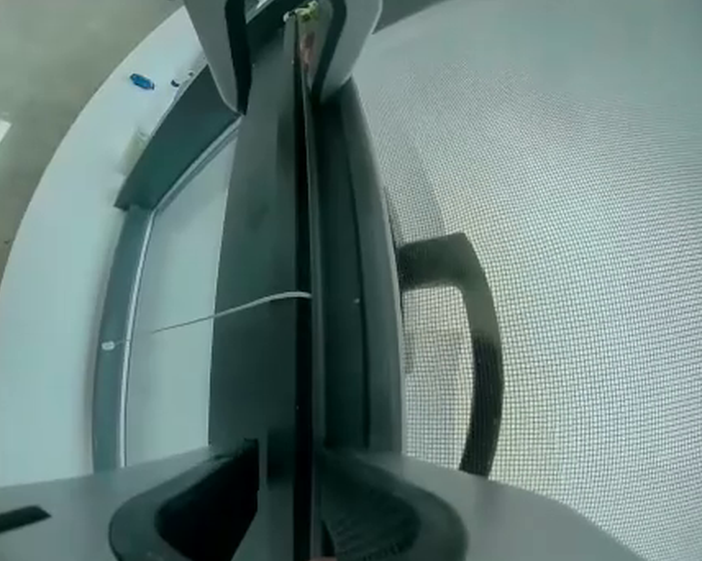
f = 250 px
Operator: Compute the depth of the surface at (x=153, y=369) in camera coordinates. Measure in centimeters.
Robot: 39.7
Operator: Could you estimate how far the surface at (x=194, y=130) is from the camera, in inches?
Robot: 16.5
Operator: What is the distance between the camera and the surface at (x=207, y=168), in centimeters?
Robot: 50.6
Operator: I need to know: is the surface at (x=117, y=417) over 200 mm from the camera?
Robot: yes
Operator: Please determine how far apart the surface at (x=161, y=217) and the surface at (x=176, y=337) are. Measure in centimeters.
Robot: 39.5
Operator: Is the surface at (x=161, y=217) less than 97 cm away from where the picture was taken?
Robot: yes
